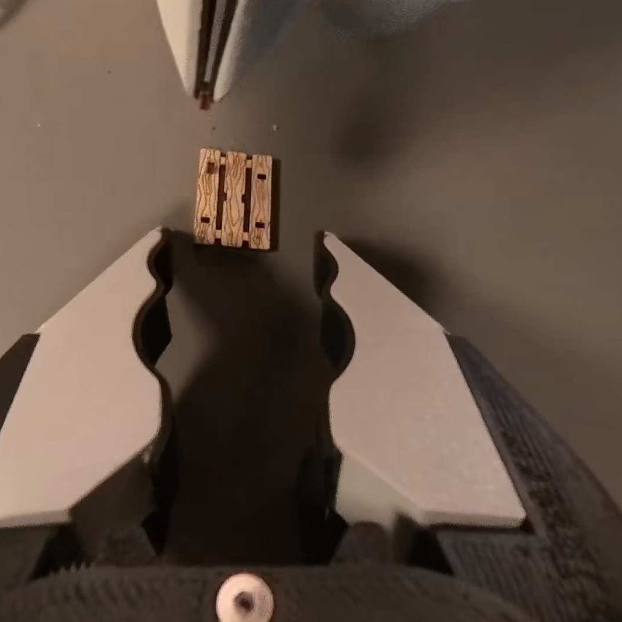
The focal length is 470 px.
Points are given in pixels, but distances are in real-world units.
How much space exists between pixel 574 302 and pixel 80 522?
17.5cm

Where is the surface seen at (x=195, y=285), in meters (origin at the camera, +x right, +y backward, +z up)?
(-0.038, -0.147, 0.008)

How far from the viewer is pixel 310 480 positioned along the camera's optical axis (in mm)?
142

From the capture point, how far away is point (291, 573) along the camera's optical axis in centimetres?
5.5

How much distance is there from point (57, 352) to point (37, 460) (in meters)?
0.024

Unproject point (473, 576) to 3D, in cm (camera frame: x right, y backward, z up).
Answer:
(1.9, -6.1, -3.2)

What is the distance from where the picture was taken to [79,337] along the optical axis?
87 mm

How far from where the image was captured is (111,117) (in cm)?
15.2

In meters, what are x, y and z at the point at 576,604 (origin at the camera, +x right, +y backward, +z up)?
(0.029, -0.061, -0.033)

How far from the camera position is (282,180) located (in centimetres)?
16.4

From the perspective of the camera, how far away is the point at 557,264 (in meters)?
0.184

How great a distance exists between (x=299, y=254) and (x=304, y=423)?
55mm

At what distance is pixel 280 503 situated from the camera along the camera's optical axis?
0.139 m

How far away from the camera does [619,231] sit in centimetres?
19.4

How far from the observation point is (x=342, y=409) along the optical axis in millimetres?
80
